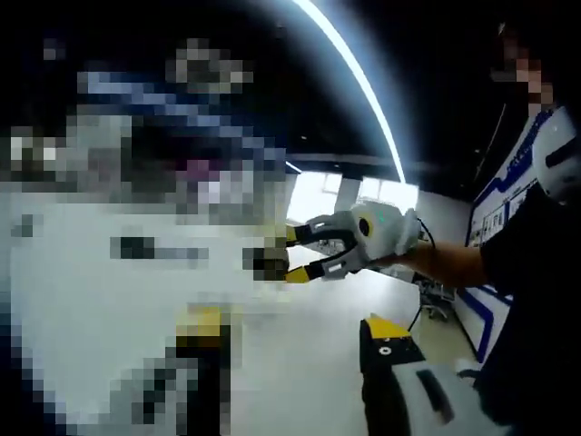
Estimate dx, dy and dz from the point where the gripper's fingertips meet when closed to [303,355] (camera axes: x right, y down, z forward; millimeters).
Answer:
(11, 93, 56)

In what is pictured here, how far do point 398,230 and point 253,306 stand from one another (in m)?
0.227

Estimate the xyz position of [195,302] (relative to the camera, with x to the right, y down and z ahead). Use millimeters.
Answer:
(-134, 101, 218)

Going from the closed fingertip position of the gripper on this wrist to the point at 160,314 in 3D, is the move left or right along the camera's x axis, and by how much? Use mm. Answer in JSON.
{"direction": "left", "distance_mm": 151}

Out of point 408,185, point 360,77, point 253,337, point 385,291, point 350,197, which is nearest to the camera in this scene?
point 253,337

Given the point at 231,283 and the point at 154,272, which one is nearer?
the point at 154,272

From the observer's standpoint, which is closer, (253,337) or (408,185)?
(253,337)

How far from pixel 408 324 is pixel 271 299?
0.279m

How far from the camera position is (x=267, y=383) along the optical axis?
0.125 m

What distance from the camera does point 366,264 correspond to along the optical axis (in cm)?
25.1

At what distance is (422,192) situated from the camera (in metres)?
3.776

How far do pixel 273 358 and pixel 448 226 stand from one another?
477.4 centimetres

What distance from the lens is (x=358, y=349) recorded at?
0.208 metres

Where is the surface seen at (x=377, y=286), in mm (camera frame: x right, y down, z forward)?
(269, 195, 571)

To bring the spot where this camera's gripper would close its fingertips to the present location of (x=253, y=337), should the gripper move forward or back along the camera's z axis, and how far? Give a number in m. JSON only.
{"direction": "forward", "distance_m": 0.067}

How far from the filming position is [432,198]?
3642 mm

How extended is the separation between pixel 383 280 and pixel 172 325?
0.743 meters

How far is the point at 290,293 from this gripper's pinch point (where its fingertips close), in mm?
249

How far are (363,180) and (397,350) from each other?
514.4cm

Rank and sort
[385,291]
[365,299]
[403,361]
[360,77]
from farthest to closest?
[360,77]
[385,291]
[365,299]
[403,361]

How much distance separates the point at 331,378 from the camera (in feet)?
0.482

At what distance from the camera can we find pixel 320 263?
25.7cm

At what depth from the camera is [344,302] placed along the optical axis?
1.253ft

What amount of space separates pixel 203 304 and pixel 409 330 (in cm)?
35.7

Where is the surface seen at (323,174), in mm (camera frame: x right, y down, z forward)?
(785, -1474, 5216)

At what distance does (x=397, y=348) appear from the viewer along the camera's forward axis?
0.216 ft

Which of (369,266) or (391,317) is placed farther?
(391,317)
